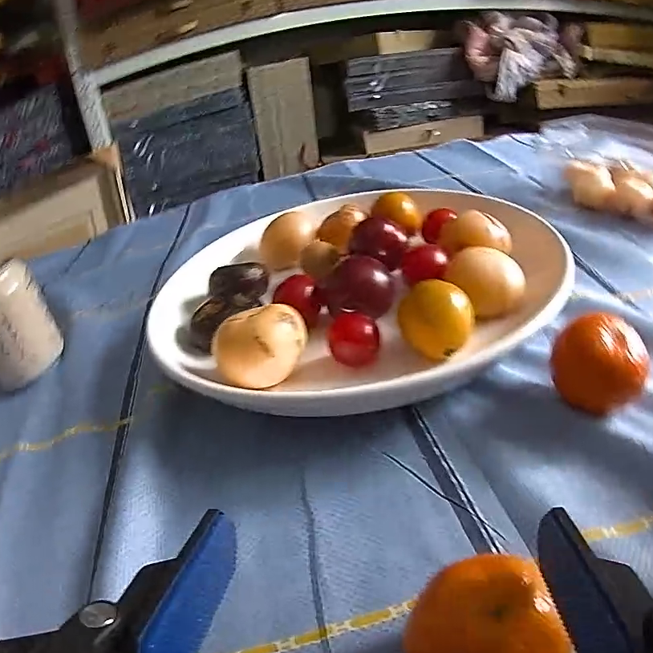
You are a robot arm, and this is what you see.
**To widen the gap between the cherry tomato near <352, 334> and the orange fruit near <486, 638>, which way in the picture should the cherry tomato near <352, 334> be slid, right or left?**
left

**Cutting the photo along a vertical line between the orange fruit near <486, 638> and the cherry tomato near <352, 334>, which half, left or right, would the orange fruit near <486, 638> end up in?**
right

